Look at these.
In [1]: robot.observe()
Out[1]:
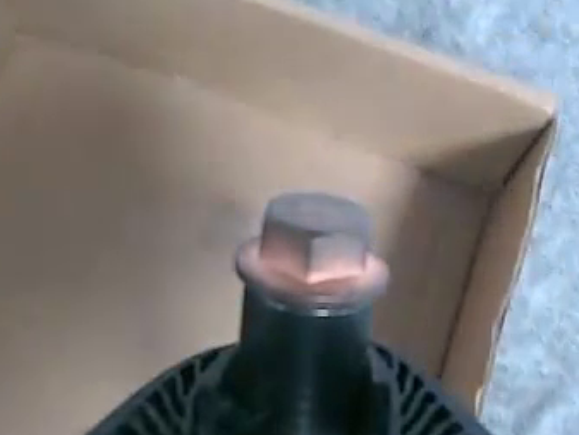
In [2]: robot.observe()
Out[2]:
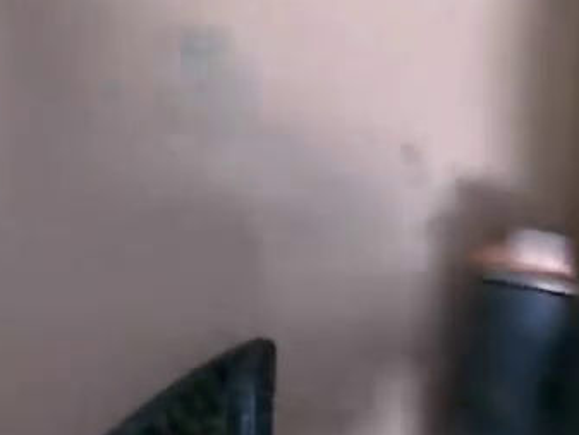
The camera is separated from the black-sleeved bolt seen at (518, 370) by 0.12 m.
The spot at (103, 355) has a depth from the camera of 0.14 m.
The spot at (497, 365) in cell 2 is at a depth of 0.12 m.
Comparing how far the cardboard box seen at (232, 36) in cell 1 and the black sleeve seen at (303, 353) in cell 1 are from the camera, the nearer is the black sleeve.
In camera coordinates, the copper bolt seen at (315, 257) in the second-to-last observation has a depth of 0.09 m.
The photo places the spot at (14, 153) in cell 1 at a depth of 0.23 m.
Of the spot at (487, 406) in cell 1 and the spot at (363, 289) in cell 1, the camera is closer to the spot at (363, 289) in cell 1.
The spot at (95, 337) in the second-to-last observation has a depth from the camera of 0.21 m.
